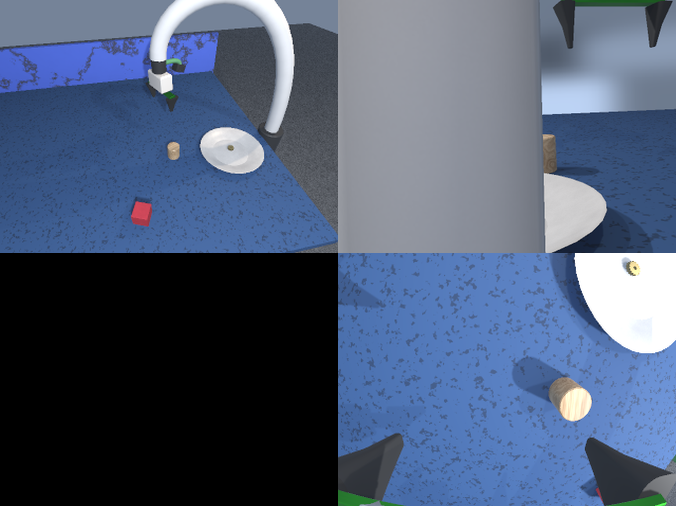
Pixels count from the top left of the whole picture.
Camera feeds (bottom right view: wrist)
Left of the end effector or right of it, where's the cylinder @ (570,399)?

Right

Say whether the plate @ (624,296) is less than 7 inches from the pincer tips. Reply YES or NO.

NO

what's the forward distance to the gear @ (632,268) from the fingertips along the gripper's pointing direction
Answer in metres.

~0.154 metres

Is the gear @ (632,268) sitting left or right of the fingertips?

Right

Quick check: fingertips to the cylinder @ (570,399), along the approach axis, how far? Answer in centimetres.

~11.3 centimetres

